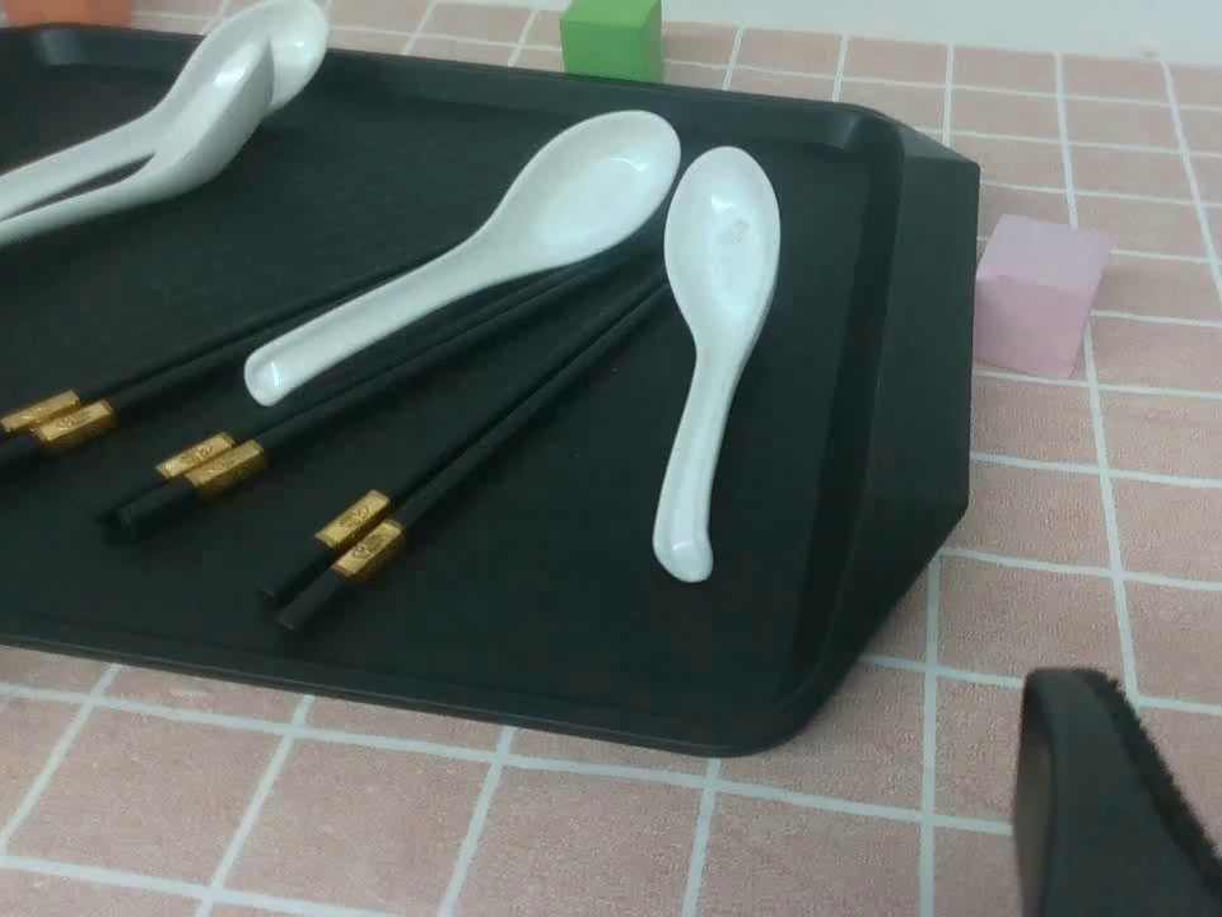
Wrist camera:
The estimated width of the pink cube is 36 mm.
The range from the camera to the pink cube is 356 mm.
